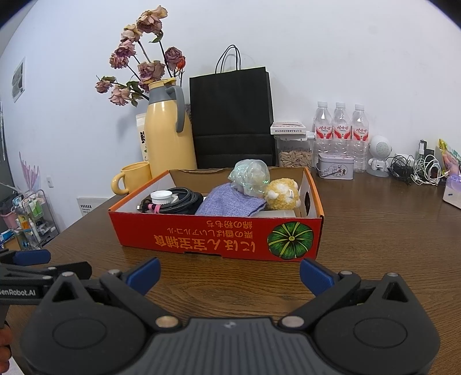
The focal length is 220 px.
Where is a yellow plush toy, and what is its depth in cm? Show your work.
Location: (281, 196)
Endpoints: (278, 178), (284, 209)
Apparent span = √((284 - 278)² + (209 - 178)²) = 32 px
Actual span ≈ 4.9 cm
Distance from the camera = focal length × actual span / apparent span = 220 × 4.9 / 32 = 33.7 cm
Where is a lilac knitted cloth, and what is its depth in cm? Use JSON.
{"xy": [224, 201], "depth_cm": 34.4}
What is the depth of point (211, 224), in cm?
27.7
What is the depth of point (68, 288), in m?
0.065
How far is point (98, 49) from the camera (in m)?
0.678
